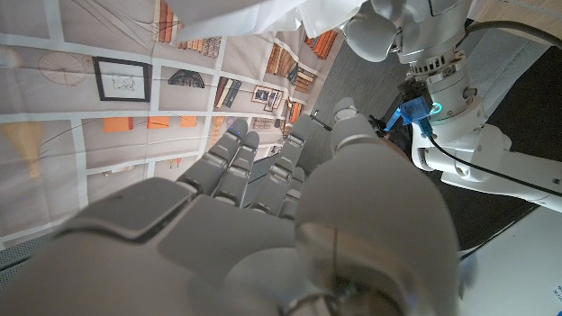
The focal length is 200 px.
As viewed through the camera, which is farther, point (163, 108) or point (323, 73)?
point (323, 73)

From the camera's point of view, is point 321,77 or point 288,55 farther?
point 321,77

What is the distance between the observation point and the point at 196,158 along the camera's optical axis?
32.00 inches

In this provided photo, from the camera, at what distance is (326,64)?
1111 millimetres

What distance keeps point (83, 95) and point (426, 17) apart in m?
0.650

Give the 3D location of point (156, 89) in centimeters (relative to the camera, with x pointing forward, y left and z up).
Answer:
(56.6, 34.7, 17.5)

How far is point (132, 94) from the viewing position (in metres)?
0.530

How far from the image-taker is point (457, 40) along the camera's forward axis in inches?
8.65

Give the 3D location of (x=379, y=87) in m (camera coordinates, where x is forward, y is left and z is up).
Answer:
(1.846, -0.906, 0.594)

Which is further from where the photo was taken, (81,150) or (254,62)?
(254,62)

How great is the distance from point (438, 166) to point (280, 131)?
0.939 metres

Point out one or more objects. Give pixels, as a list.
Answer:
- package (252, 9)

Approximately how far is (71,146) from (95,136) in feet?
0.168

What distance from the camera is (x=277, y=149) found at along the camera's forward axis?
1280mm

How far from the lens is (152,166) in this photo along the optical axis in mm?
690

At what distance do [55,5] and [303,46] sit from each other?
769 millimetres

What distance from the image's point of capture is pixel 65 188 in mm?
538

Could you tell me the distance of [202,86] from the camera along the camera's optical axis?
0.661 meters
